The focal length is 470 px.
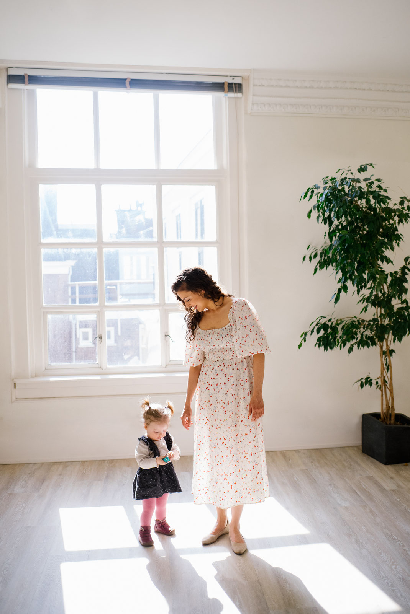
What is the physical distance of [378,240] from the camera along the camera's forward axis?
119 inches

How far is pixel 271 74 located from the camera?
341 centimetres

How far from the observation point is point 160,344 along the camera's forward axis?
362cm

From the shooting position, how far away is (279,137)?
3537mm

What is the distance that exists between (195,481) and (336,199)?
1915mm

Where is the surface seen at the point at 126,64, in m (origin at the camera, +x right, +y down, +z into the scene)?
(-0.55, -1.70, 3.29)

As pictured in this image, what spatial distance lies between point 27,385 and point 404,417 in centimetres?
280

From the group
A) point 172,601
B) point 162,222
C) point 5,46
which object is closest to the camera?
point 172,601

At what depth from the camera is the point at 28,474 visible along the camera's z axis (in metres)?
3.22

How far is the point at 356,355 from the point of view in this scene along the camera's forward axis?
12.1ft

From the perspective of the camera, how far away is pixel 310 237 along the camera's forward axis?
3596mm

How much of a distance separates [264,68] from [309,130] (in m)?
0.55

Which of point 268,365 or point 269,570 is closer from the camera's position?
point 269,570

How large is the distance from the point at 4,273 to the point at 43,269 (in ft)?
0.90

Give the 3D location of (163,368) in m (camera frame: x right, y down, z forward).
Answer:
(-0.32, 0.47, 3.62)

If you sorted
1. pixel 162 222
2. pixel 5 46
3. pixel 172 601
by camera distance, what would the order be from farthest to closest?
1. pixel 162 222
2. pixel 5 46
3. pixel 172 601

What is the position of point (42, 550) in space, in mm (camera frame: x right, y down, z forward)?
(-801, 1200, 2311)

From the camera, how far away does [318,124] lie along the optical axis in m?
3.57

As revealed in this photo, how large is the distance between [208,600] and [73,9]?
298 centimetres

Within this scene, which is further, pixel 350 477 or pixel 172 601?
pixel 350 477

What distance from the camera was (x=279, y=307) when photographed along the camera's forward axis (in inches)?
142

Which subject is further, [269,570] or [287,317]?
[287,317]

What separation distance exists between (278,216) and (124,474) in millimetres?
2172
